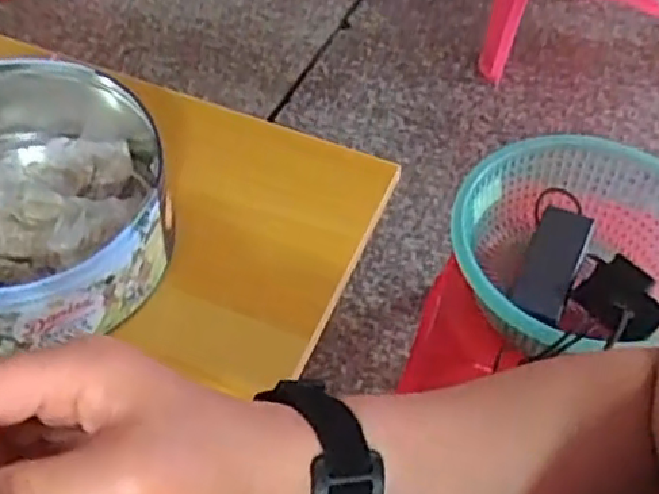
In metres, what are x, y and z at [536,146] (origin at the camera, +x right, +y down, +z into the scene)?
(0.194, -0.094, 0.771)

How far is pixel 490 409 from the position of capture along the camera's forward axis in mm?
370

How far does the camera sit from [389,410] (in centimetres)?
35.5

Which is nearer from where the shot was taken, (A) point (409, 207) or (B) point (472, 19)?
(A) point (409, 207)

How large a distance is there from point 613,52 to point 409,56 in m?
0.340

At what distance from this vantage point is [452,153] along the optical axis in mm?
1218

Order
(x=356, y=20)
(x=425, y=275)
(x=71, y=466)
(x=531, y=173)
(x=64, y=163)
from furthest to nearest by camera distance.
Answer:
(x=356, y=20) → (x=425, y=275) → (x=531, y=173) → (x=64, y=163) → (x=71, y=466)

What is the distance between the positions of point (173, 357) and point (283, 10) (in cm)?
103.6

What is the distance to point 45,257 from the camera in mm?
475

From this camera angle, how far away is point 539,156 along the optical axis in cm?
78.0

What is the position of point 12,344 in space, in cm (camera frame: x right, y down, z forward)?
(-17.7, 5.5, 44.9)

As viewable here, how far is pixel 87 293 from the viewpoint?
0.445m

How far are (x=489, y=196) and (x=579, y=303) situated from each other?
0.140 m

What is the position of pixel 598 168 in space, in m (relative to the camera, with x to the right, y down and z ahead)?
(0.257, -0.075, 0.787)

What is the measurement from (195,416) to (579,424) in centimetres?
18.2

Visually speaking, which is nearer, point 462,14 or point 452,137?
point 452,137

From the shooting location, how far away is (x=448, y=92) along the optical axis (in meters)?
1.283

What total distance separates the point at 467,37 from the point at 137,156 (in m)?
0.911

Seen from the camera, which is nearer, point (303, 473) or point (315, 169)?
point (303, 473)

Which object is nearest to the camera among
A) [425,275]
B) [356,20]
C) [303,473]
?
[303,473]

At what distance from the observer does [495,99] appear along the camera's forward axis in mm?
1264

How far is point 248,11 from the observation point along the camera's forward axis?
1388 millimetres

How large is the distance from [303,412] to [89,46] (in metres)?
1.125
